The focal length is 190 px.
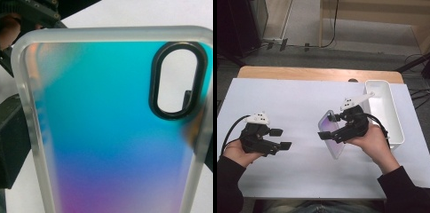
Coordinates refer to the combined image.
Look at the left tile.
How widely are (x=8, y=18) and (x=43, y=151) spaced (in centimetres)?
19.5

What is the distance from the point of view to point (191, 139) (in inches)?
3.13

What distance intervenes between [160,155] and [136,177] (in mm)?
16

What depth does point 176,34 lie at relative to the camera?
0.063m

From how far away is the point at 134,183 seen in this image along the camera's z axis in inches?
3.55

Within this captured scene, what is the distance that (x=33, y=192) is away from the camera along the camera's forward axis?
0.241 metres

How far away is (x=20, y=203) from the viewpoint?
0.236 metres

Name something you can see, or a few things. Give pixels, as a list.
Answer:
- translucent iridescent blue-to-purple phone case (115,129)

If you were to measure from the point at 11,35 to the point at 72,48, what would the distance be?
0.191 metres

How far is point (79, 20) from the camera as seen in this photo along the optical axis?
44.1 cm

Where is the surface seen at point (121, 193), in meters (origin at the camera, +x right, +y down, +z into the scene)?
(0.007, 0.042, 0.093)

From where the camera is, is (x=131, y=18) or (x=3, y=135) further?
(x=131, y=18)

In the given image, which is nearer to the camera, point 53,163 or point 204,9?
point 53,163

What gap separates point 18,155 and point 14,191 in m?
0.216

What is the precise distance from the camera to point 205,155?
0.082 meters

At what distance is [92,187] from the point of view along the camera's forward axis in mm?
92

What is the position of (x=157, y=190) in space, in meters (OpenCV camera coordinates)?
(0.024, 0.039, 0.091)

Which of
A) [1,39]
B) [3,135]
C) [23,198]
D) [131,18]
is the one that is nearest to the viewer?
[3,135]
